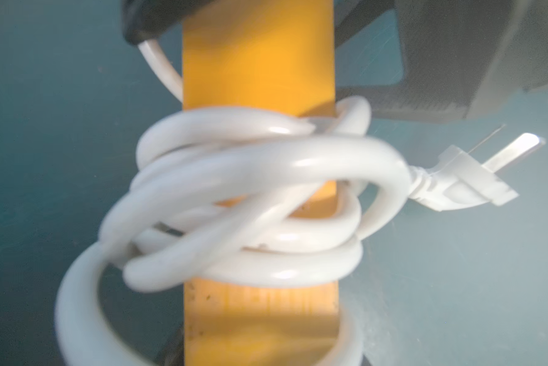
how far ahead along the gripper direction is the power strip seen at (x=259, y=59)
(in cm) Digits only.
0.9
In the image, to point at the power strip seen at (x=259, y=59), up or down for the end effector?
up
